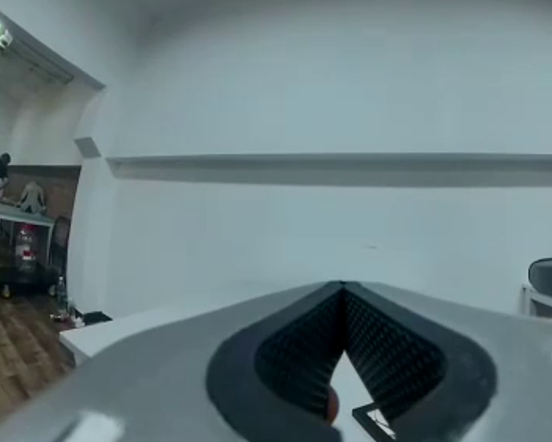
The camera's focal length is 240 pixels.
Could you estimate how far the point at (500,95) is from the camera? 0.77 metres
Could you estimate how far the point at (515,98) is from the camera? 0.73 metres
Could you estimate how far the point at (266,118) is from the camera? 1.30 metres
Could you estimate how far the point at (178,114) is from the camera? 1.59 metres
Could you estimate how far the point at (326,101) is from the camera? 1.16 metres
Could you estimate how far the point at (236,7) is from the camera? 1.50 metres
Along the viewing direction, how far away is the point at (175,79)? 1.66 metres
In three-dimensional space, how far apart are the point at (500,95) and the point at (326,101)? 1.00 metres
